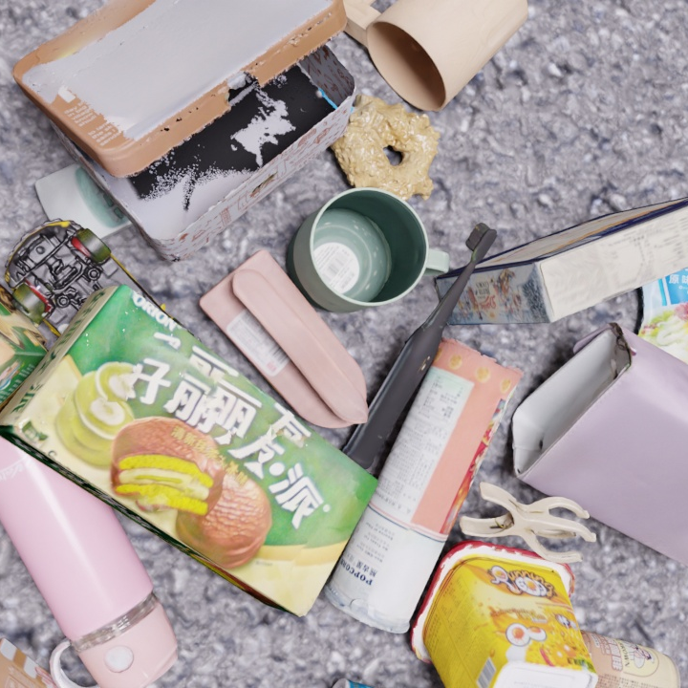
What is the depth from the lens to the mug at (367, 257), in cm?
64.9
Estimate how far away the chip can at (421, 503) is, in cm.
66.6
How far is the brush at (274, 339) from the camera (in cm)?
64.8
